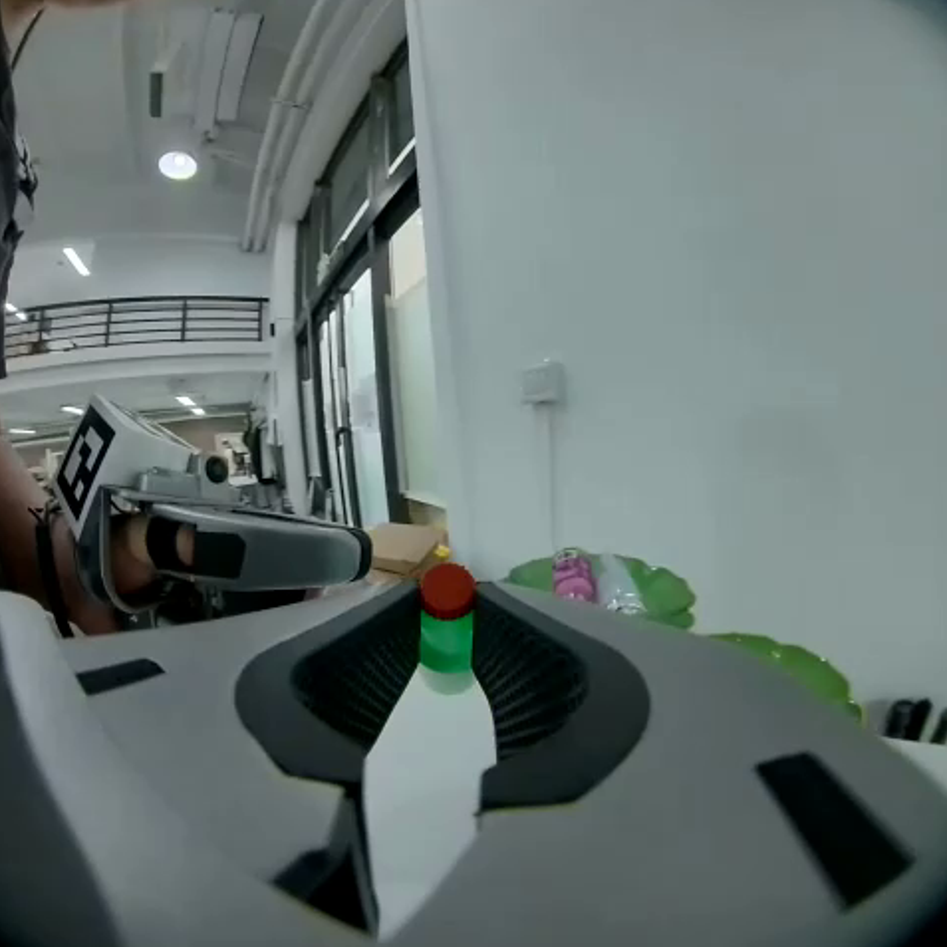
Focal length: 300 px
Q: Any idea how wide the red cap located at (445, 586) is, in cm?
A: 1.9 cm
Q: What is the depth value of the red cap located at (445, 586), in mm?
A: 102 mm
